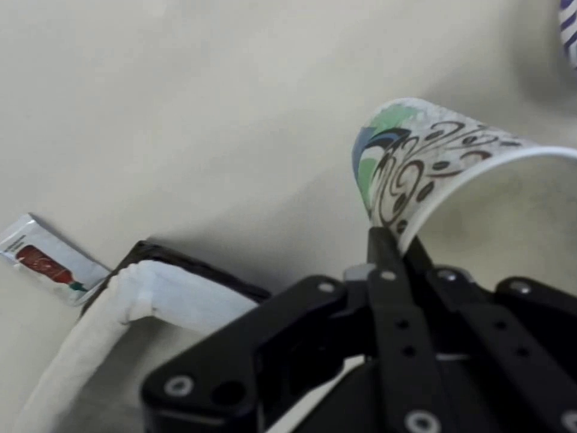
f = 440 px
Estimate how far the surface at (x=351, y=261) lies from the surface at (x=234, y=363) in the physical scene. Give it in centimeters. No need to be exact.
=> Just about 29cm.
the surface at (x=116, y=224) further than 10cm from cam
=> yep
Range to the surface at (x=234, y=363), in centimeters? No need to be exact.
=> Its depth is about 9cm.
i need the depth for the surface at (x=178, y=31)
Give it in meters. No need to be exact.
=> The surface at (x=178, y=31) sits about 0.26m away.
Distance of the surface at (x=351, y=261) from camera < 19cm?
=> nope
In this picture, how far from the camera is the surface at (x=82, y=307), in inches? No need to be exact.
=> Somewhere near 13in.
